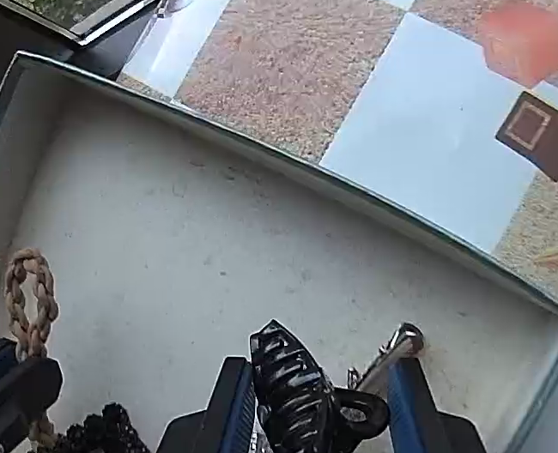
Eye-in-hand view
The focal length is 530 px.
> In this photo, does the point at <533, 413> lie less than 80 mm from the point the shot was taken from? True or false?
false
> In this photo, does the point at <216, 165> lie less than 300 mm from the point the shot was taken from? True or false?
true
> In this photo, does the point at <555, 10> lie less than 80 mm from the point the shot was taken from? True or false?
false
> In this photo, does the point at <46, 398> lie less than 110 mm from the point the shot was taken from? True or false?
false
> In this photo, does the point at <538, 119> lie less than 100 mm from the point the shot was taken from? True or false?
false
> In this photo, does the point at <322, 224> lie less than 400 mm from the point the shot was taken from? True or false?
true
